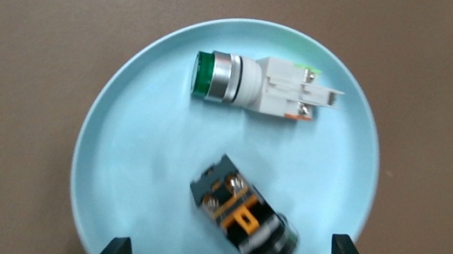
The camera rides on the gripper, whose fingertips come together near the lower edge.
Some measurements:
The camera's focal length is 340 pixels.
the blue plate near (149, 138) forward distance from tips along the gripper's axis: 3 cm
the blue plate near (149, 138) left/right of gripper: left
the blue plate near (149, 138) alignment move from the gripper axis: left: 5 cm, up: 5 cm
